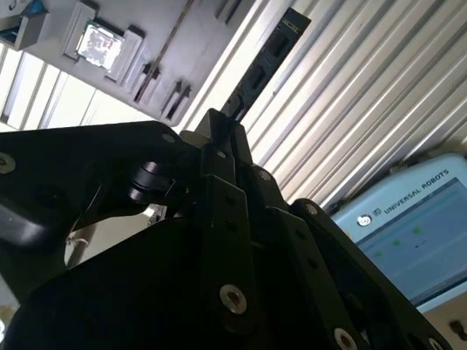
The estimated width of the square silver processor chip at pixel 100,44 is 4 centimetres.
Looking through the camera, the square silver processor chip at pixel 100,44 is about 32 centimetres away.
